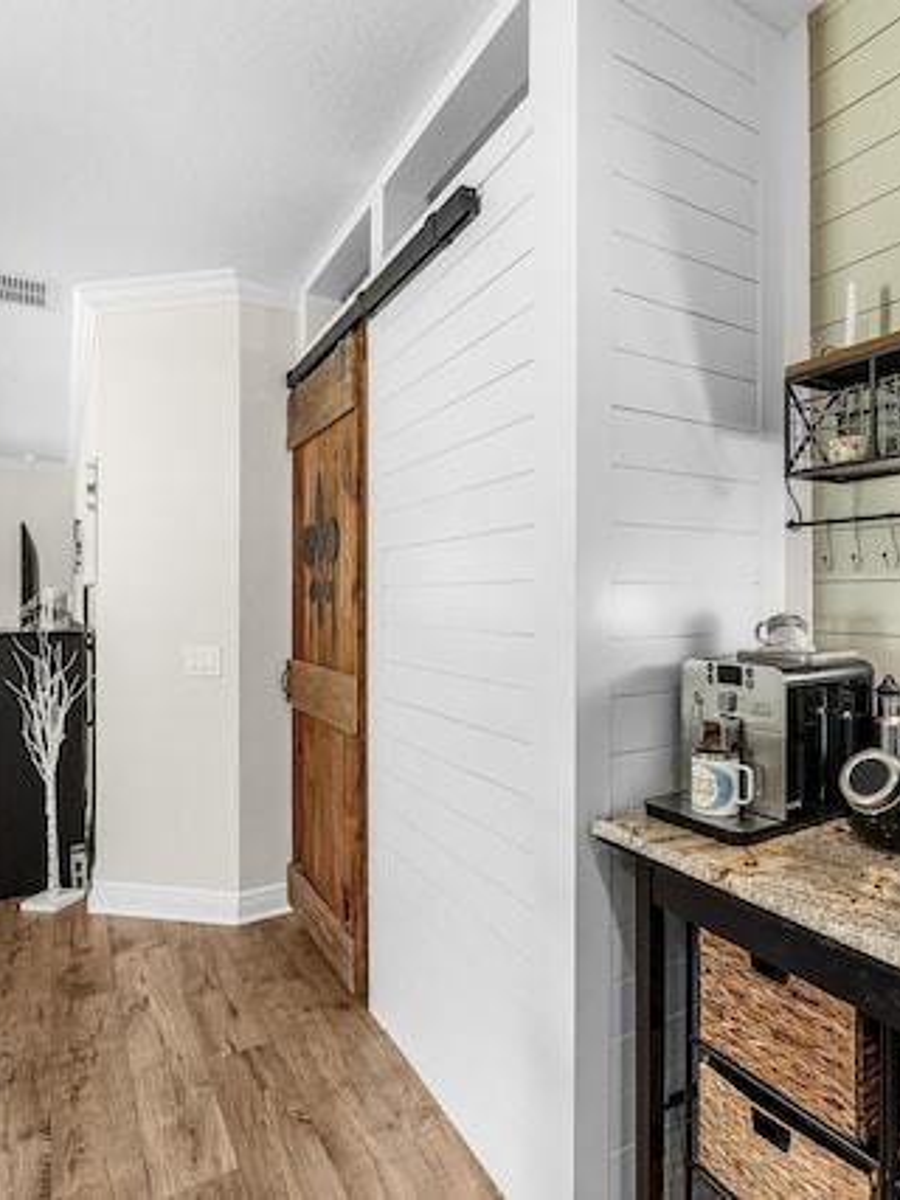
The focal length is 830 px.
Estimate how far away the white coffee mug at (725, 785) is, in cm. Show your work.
Opposite edges: (689, 785), (755, 785)
Real size ≈ 11.8 cm
Size in pixels = 755 - 689 = 66 px
Depth = focal length · real size / size in pixels = 830 · 11.8 / 66 = 148.4 cm
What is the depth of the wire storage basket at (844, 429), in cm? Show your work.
Opposite edges: (840, 388), (840, 465)
Real size ≈ 15.3 cm
Size in pixels = 465 - 388 = 77 px
Depth = focal length · real size / size in pixels = 830 · 15.3 / 77 = 164.9 cm
